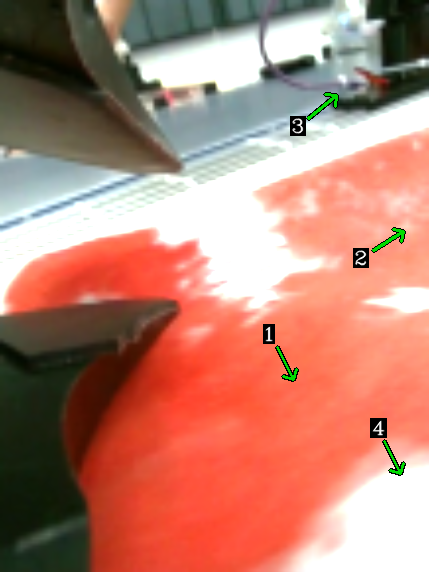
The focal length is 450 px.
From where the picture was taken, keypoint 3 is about four hundred sixty-seven millimetres away.
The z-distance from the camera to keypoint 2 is one hundred sixty-two millimetres.
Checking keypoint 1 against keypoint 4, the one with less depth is keypoint 4.
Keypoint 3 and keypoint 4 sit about four hundred sixty millimetres from each other.
